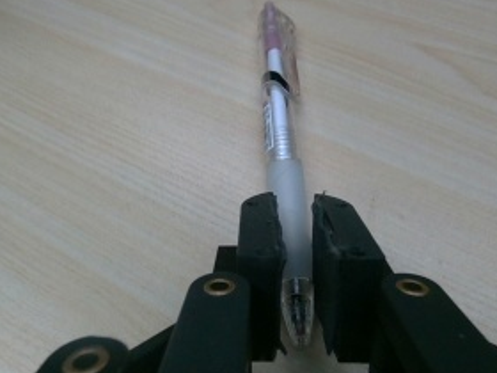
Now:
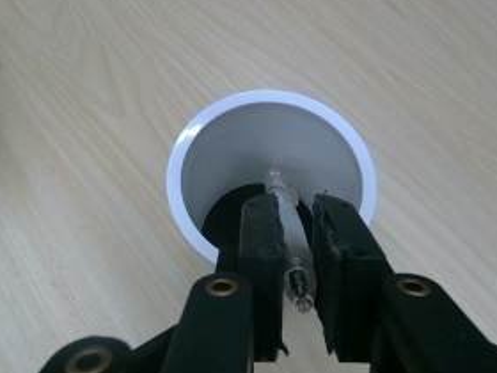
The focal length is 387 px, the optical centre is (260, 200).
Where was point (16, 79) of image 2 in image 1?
out of view
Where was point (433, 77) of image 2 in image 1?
out of view
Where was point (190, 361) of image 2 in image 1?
on the gripper
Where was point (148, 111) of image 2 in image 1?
out of view
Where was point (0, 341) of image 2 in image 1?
out of view
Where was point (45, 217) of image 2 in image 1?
out of view
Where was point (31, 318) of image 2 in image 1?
out of view
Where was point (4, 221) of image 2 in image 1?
out of view
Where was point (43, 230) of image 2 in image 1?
out of view
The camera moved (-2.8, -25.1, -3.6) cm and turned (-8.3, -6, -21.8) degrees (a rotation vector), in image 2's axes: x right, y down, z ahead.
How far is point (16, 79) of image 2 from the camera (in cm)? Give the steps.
In image 1: out of view, so can't triangulate
Estimated depth: about 28.1 cm
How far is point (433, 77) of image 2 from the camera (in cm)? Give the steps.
In image 1: out of view, so can't triangulate
Estimated depth: about 30.9 cm
